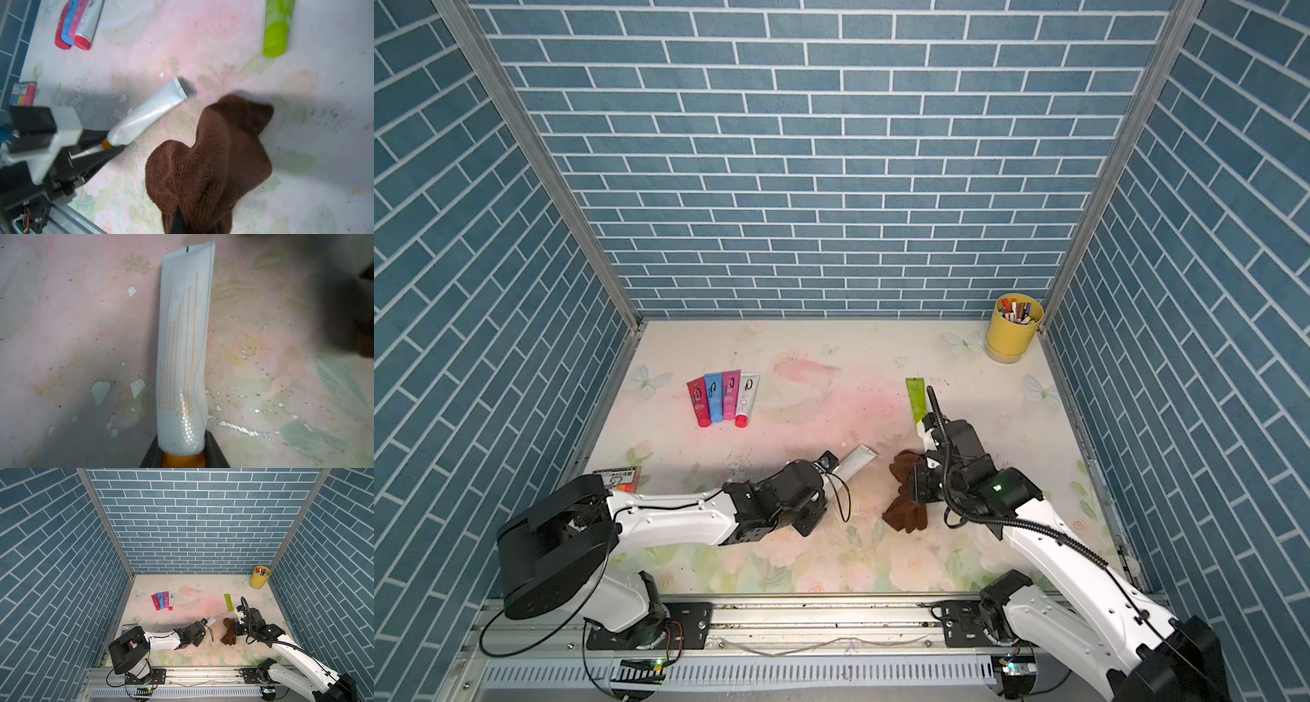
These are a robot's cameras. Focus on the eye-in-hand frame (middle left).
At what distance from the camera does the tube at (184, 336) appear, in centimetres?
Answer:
9.9 cm
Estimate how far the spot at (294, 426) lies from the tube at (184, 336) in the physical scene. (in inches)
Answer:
4.4 in
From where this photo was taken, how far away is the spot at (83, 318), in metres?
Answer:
0.134 m
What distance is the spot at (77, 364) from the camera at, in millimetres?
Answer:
124 mm
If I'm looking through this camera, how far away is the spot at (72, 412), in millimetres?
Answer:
116 mm
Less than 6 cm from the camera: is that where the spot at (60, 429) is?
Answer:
no
